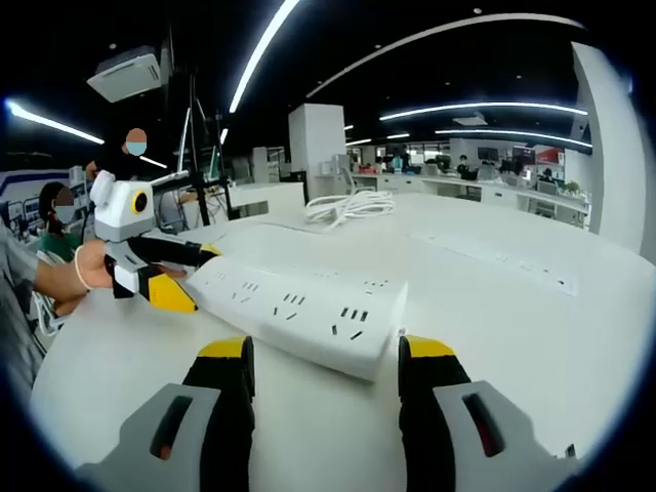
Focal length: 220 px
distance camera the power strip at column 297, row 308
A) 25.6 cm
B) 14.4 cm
B)
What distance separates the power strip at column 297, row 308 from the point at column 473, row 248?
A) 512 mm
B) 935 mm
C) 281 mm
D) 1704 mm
C)
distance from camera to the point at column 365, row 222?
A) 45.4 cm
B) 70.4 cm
A)
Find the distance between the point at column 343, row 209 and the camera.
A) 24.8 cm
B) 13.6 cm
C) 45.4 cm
C)
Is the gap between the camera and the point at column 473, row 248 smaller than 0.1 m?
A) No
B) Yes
A)
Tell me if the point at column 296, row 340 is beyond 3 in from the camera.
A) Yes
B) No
A)
